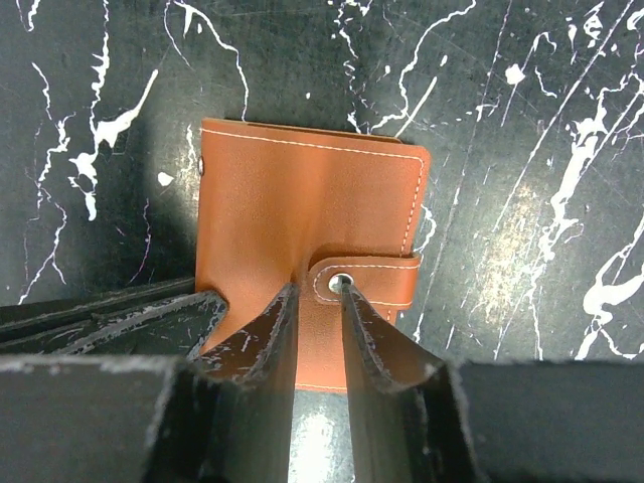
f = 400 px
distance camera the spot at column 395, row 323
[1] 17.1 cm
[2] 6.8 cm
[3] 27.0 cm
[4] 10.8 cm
1
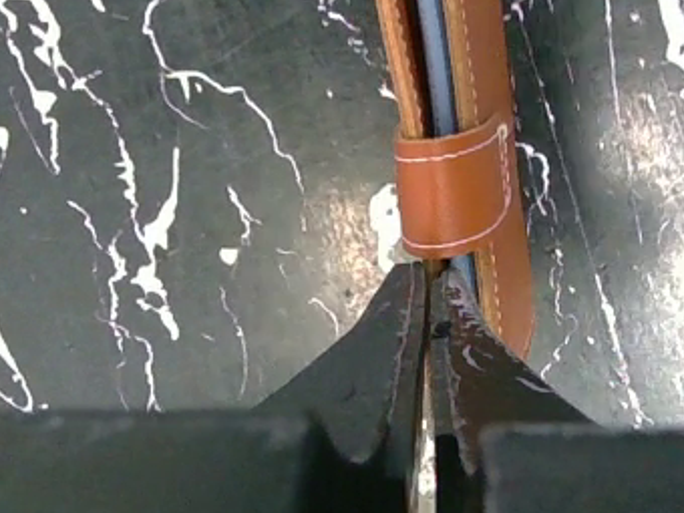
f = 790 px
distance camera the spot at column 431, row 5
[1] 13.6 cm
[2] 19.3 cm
1
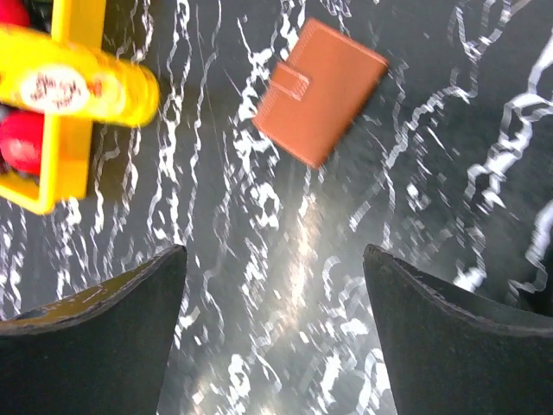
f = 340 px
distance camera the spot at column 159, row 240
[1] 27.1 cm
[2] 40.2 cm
2
